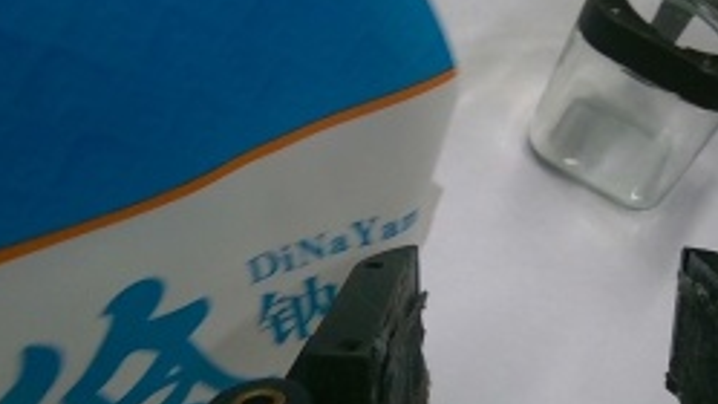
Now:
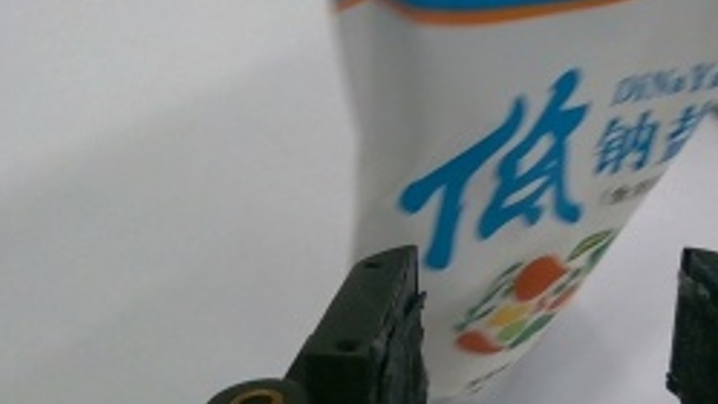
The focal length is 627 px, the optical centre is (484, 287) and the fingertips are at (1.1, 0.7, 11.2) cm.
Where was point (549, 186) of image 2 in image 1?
[191, 386]
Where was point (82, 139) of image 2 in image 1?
out of view
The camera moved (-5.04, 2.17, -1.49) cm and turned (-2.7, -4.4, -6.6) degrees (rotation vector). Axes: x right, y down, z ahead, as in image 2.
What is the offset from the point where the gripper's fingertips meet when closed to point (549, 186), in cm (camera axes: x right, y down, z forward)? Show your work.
In image 1: (191, 386)
Lens distortion: small
Without the rotation = (191, 386) rotated by (2.7, 4.4, 6.6) degrees = (242, 323)
Disparity in x = 242 - 549 = -307 px
Pixels from centre = 242 - 484 = -242 px
Depth = (focal length * move right - pixels from centre * move ahead) / disparity = (627 * (-5.04) - (-242) * (-1.49)) / (-307) = (-3160.08 - 360.58) / (-307) = -3520.66 / (-307) = 11.5 cm
Right of the camera = (x - centre x) * depth / focal length = (549 - 484) * 11.5 / 627 = 1.2 cm
Down from the camera = (y - centre y) * depth / focal length = (186 - 287) * 11.5 / 627 = -1.9 cm
Offset = (right, down, depth) - fingertips = (1.2, -1.9, 11.5) - (1.1, 0.7, 11.2) = (0.1, -2.6, 0.3) cm
Would closing now pinch that exact spot? no
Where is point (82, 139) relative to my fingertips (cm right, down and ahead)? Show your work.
In image 1: out of view, so can't triangulate
Depth by eye ~ 21.0 cm
Right of the camera = (x - centre x) * depth / focal length = (82 - 484) * 21.0 / 627 = -13.5 cm
Down from the camera = (y - centre y) * depth / focal length = (139 - 287) * 21.0 / 627 = -5.0 cm
Offset = (right, down, depth) - fingertips = (-13.5, -5.0, 21.0) - (1.1, 0.7, 11.2) = (-14.6, -5.7, 9.8) cm
Would closing now pinch that exact spot? no
